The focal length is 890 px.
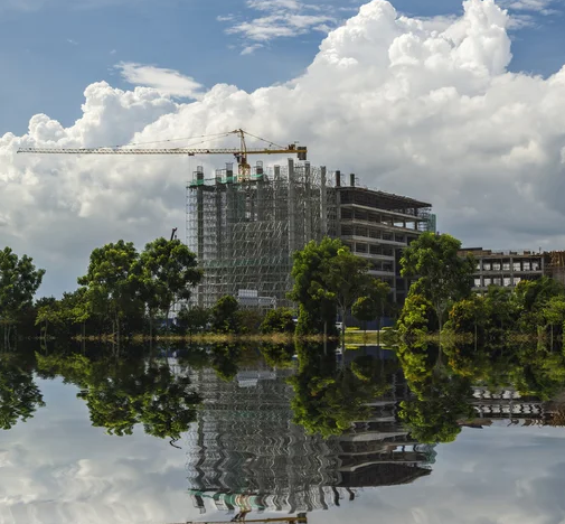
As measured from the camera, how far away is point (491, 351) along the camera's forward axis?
243 ft

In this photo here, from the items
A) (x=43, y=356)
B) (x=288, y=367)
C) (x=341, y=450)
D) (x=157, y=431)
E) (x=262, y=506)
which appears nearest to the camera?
(x=262, y=506)

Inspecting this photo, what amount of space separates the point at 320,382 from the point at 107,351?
47.2 meters

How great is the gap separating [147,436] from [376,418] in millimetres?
5978

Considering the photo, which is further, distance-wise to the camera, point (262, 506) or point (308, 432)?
point (308, 432)

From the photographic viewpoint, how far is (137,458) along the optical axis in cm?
1740

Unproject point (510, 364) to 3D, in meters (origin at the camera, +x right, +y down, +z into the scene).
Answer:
(13.04, 5.85, 51.05)

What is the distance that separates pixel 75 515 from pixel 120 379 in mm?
26763

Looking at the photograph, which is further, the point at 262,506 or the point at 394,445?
the point at 394,445

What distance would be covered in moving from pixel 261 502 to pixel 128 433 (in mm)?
8399

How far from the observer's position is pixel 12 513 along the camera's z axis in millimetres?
13221

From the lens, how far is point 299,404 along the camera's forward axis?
26.4 metres

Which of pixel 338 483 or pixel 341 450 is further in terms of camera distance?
pixel 341 450

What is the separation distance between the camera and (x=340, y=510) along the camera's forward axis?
12.8 m

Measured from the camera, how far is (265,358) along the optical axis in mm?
57664

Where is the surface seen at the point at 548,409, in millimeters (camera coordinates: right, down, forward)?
(7630, 4218, 25634)

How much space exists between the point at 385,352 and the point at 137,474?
2288 inches

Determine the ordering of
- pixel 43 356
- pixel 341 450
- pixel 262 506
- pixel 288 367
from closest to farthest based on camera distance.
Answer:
pixel 262 506
pixel 341 450
pixel 288 367
pixel 43 356

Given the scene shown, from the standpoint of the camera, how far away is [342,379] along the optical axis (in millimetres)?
37944

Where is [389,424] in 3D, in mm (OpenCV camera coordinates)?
(2565, 3890, 21291)

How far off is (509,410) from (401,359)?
3132cm

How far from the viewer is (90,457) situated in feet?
58.3

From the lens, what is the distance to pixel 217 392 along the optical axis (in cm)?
3153
